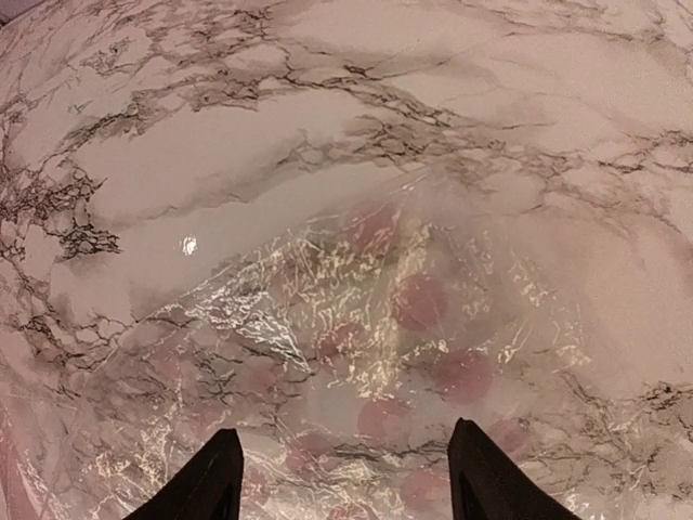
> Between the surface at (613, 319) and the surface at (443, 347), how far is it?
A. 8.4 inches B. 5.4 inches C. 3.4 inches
C.
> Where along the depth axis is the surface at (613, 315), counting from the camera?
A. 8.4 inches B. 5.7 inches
B.
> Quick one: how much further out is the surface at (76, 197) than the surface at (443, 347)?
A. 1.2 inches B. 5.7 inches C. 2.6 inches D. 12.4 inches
C.
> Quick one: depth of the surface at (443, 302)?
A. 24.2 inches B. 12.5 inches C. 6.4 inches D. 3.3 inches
C.
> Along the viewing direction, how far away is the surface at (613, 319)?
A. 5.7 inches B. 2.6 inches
A.
